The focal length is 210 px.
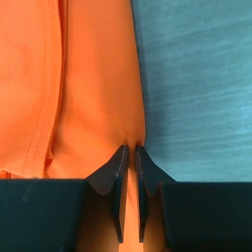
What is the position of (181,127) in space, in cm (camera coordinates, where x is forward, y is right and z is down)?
(13.7, 3.8, 0.1)

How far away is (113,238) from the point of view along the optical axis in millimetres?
79

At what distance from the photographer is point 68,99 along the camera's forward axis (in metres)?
0.14

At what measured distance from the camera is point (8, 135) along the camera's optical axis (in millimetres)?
163

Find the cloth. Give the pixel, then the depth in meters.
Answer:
[92, 89], 0.136 meters

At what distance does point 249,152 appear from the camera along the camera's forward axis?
131 mm

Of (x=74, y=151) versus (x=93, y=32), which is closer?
(x=93, y=32)

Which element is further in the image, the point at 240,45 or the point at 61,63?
the point at 61,63

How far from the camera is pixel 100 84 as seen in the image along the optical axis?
0.13m

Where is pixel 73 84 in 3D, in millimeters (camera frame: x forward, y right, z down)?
(140, -35, -28)

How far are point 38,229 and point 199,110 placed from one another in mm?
119

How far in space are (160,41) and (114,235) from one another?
0.345 feet

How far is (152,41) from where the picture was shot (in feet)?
0.40

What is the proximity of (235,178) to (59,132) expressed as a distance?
13.0 cm

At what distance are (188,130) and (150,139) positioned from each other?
0.03 metres

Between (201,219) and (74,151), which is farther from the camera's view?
(74,151)

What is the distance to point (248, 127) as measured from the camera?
12.6cm

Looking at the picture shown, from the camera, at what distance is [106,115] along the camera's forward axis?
13.7cm
